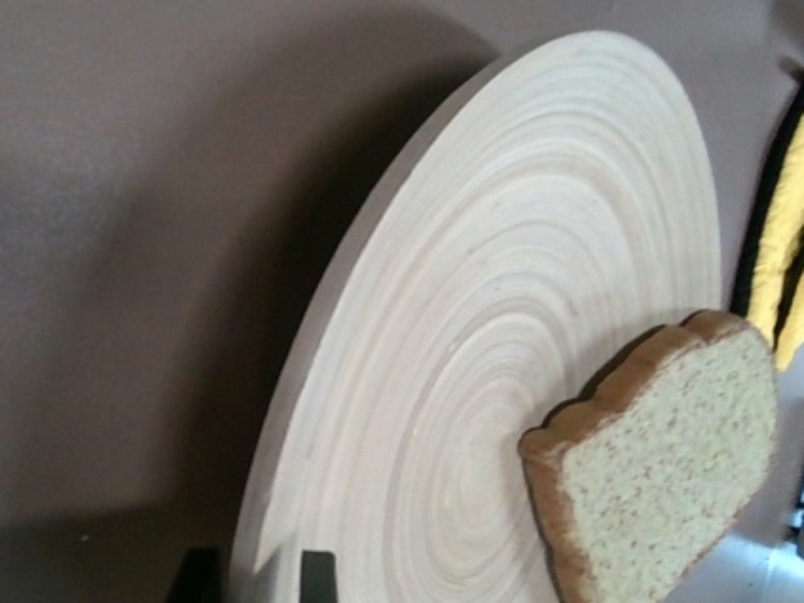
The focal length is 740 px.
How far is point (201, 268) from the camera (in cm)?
17.7
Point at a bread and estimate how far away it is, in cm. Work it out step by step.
Location: (660, 471)
Edges: (551, 571), (755, 330)
Size in pixels = √((755 - 551)² + (571 - 330)²) = 316 px
Physical size ≈ 14.4 cm
Depth = focal length × physical size / size in pixels = 740 × 14.4 / 316 = 33.7 cm
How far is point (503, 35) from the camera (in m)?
0.257
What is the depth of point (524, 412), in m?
0.291
